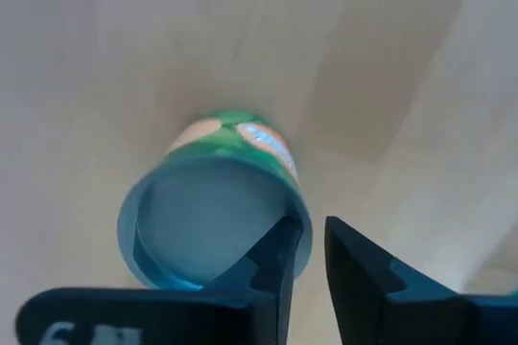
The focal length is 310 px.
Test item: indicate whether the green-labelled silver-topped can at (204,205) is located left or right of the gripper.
It's left for the green-labelled silver-topped can at (204,205).
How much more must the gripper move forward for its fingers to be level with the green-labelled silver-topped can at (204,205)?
Close to 0.2 in.
